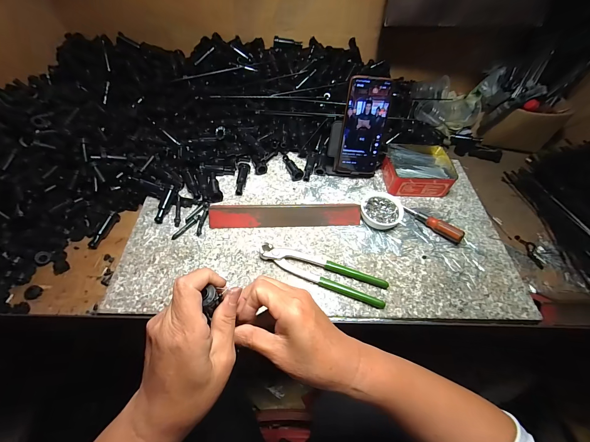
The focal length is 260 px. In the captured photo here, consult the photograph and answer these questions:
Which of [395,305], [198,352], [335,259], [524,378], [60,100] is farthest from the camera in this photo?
[524,378]

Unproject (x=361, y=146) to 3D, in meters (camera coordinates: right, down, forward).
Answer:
(0.128, -0.143, 0.505)

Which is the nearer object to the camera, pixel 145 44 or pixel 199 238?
pixel 199 238

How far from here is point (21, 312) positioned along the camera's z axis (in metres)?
0.38

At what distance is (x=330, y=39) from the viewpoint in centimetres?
62.3

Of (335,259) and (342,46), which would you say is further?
(342,46)

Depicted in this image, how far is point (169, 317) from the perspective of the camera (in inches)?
7.42

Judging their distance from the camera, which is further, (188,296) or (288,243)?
(288,243)

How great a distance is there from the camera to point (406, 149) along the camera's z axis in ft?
1.79

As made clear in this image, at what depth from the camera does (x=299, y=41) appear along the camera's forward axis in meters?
0.63

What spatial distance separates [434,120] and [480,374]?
0.67 meters

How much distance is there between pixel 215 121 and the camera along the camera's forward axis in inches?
21.78

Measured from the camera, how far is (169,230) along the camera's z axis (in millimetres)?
442

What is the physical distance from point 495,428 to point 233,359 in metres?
0.26

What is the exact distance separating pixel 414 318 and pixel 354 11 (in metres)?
0.65

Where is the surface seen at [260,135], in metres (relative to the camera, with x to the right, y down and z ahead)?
(-0.073, -0.179, 0.547)

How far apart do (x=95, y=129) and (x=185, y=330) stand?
1.520 ft

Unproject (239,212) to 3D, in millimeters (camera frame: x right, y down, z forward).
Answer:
(-94, -15, 447)

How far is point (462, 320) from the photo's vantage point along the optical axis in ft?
1.26

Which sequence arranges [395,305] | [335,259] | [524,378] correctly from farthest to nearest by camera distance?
[524,378] → [335,259] → [395,305]

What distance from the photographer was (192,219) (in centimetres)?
45.3

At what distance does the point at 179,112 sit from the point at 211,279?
0.51m

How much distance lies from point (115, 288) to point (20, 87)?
41.0cm
